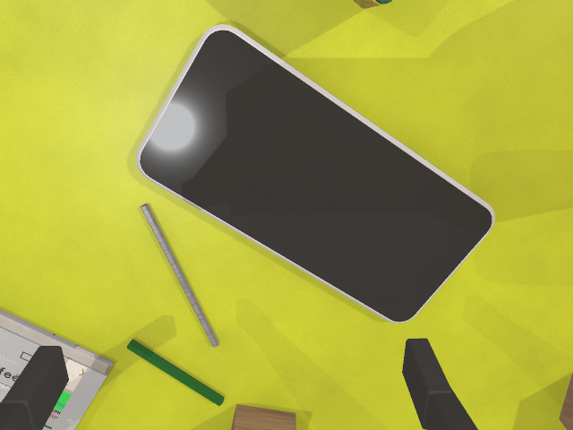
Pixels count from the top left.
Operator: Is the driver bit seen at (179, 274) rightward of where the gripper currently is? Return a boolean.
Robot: false
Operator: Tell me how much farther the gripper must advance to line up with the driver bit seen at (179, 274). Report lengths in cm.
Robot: around 9.5 centimeters
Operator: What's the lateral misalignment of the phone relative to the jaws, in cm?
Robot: right 2.6 centimeters
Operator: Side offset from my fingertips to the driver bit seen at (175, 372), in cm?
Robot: left 4.1 centimeters
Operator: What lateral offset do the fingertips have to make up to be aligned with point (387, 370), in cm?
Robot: right 6.9 centimeters
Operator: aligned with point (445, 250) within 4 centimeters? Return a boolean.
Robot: false
